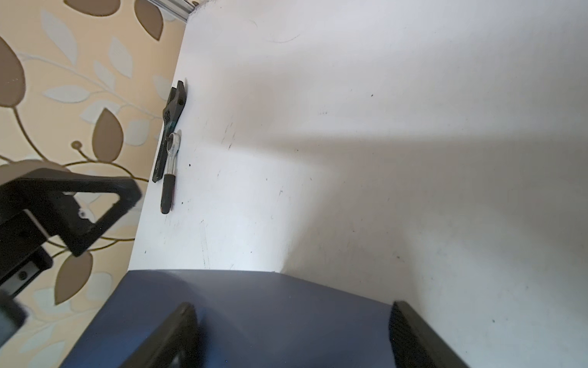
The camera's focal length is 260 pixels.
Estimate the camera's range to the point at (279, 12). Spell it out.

thirty-three centimetres

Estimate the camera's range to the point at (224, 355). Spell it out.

eight centimetres

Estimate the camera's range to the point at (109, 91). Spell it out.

fifty-seven centimetres

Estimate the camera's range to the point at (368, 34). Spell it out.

twenty-two centimetres

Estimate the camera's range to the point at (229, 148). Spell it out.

thirty-six centimetres

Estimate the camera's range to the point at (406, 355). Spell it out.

nine centimetres

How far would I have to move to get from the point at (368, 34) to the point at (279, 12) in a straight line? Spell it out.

sixteen centimetres

